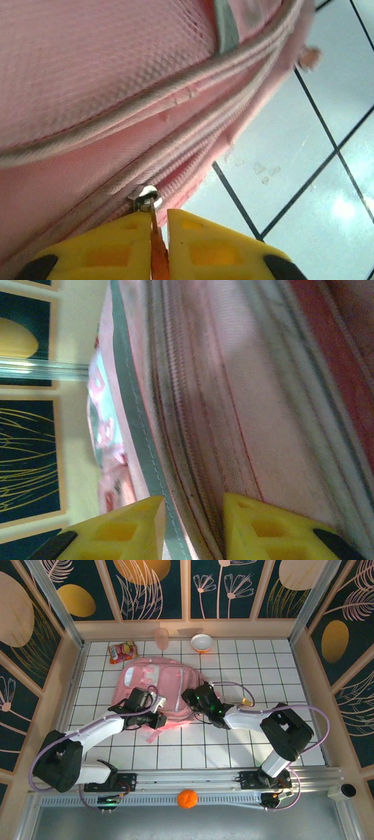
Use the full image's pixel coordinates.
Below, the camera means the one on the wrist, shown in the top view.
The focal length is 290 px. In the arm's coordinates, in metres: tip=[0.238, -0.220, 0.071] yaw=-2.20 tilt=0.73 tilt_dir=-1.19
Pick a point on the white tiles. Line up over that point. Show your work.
White tiles: pixel (352, 210)
Where the gripper would land: (105, 199)
Offset right in the image ≈ 0.199 m
Offset up in the image ≈ -0.020 m
Image right, in the arm's axes = (cos(yaw), sin(yaw)) = (cos(-2.20), sin(-2.20)) = (-0.589, -0.808)
Image up, in the arm's axes = (-sin(yaw), cos(yaw)) = (0.808, -0.589)
Move = offset right × image right + offset up × image up = 0.199 × (-0.589, -0.808) + (-0.020) × (0.808, -0.589) = (-0.133, -0.149) m
New position = tip + move = (0.238, -0.220) + (-0.133, -0.149) = (0.105, -0.369) m
Distance to move = √((-0.133)² + (-0.149)²) = 0.200 m
Already lined up (within 0.02 m)? 0.200 ≥ 0.02, so no
